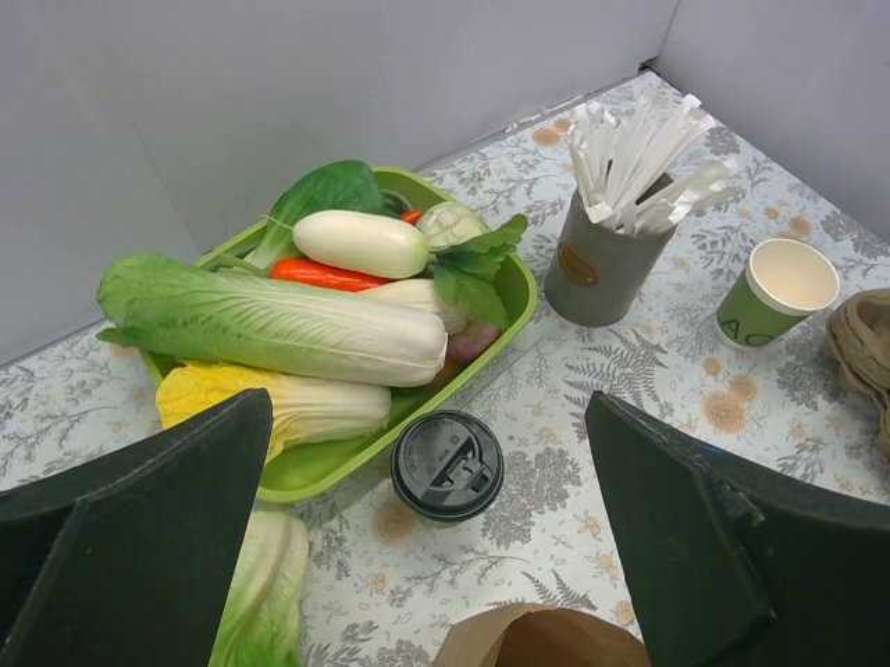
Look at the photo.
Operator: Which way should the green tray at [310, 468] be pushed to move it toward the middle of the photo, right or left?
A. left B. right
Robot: B
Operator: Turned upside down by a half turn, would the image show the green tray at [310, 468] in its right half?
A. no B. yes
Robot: B
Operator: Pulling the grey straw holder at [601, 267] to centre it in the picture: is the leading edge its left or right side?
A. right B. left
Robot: B
